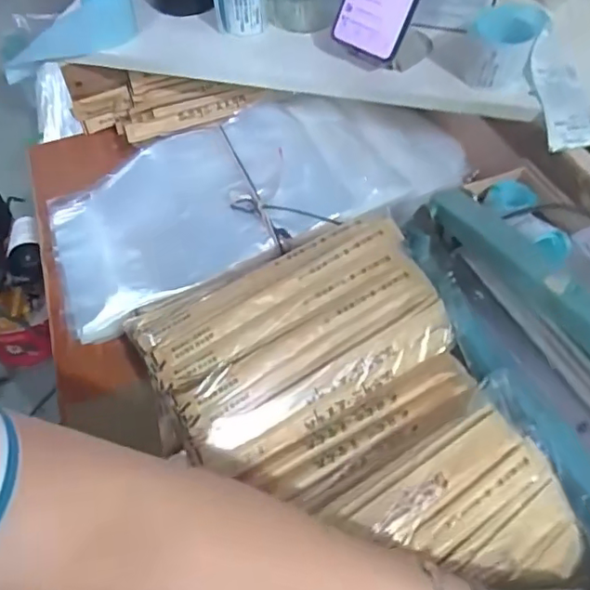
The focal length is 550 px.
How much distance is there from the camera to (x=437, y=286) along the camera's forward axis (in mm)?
480

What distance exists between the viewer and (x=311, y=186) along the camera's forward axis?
55.3 centimetres

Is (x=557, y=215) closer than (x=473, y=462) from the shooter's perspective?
No

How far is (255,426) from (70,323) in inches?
9.27

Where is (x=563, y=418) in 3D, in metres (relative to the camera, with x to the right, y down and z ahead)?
(0.191, 0.086, 0.417)

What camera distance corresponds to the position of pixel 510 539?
38.2cm

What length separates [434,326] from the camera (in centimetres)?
46.9

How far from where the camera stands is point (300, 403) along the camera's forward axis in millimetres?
429

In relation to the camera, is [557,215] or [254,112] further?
[254,112]

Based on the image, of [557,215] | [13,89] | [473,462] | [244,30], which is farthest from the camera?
[13,89]

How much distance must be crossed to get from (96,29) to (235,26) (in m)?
0.195

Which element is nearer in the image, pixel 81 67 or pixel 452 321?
pixel 452 321

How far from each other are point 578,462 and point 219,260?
333mm

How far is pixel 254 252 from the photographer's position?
543 millimetres

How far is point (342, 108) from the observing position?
1.989 ft

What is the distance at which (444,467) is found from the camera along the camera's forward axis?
0.388m

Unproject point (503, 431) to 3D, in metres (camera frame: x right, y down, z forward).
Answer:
(0.141, 0.092, 0.398)

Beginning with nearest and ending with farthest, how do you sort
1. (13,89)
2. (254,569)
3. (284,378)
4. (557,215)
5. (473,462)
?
(254,569) → (473,462) → (284,378) → (557,215) → (13,89)

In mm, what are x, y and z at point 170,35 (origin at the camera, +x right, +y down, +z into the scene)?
(-156, -325, 652)

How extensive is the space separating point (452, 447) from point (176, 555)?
20.1 cm

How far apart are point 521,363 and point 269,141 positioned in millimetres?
334

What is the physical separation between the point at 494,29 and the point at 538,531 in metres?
0.432

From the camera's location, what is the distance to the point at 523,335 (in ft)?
1.454
